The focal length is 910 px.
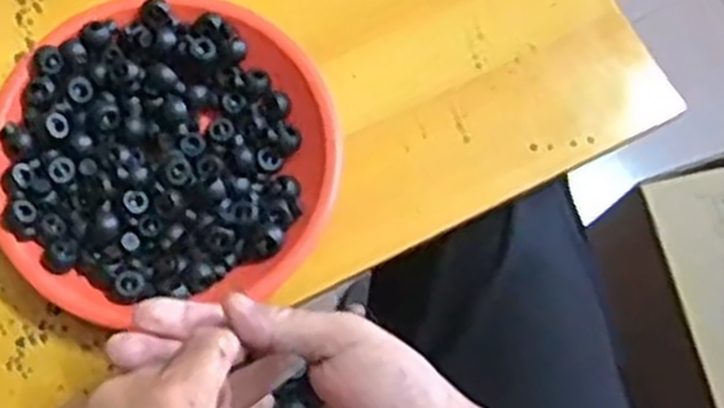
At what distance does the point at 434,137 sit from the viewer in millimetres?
543

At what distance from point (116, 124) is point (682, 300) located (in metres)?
0.437

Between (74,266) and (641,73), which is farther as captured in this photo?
(641,73)

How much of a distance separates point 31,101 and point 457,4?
26.2cm

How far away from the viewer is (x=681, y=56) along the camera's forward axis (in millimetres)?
1138

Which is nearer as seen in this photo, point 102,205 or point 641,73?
point 102,205

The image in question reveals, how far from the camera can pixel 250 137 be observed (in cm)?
51.4

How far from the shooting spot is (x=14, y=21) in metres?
0.543

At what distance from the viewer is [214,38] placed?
0.522 meters

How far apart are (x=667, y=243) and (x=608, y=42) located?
20.6 centimetres

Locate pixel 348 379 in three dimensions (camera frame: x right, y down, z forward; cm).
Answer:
(-0.7, 7.7, 40.4)

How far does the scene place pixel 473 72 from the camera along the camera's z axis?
55.7 cm

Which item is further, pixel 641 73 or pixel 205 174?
pixel 641 73

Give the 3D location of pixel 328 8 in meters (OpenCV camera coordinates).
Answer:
(-0.021, -0.121, 0.565)

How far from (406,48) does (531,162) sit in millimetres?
102

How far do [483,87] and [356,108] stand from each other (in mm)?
77

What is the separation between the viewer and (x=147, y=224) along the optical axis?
492 millimetres

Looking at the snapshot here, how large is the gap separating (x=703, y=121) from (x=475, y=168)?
0.680 metres

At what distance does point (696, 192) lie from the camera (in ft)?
2.441

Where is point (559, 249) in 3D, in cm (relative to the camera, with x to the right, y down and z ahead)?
(11.8, 2.7, 56.6)

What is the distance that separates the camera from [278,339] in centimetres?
41.1
